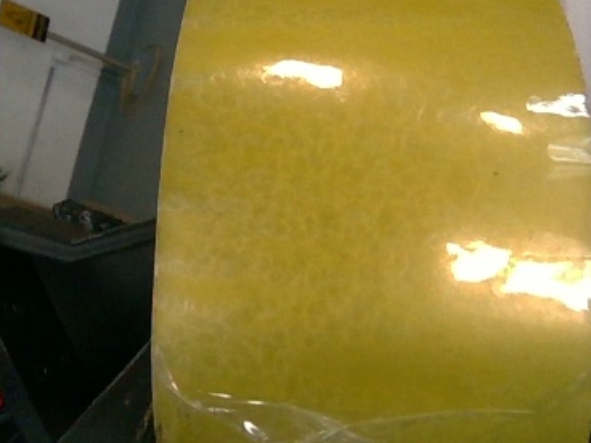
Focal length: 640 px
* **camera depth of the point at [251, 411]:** 0.07 meters
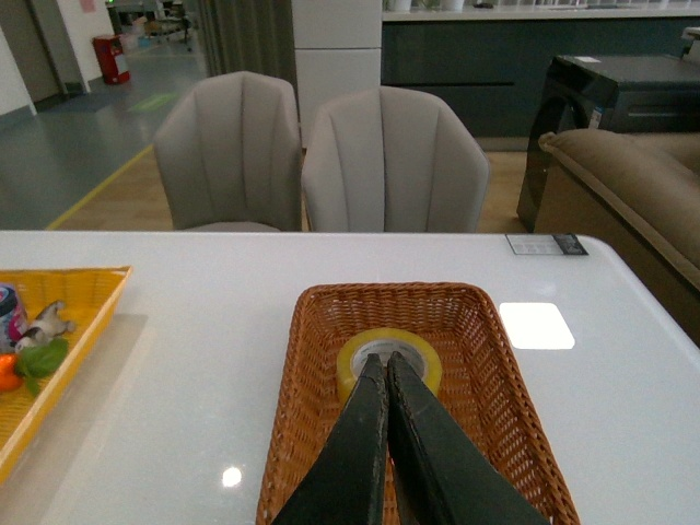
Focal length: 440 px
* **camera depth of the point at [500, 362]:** 0.47 meters
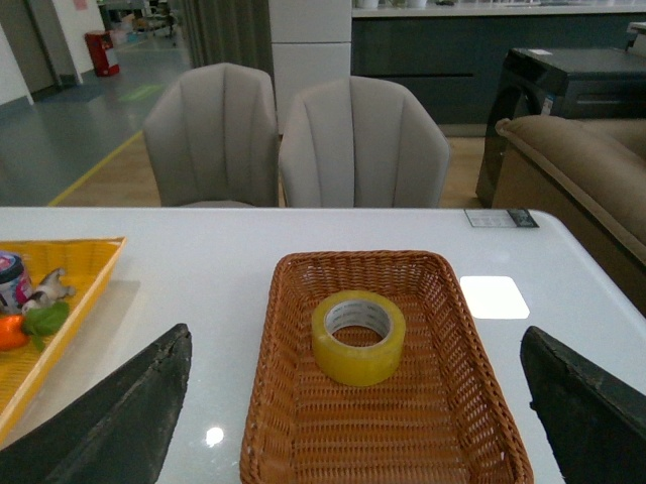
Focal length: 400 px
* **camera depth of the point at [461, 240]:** 0.76 meters
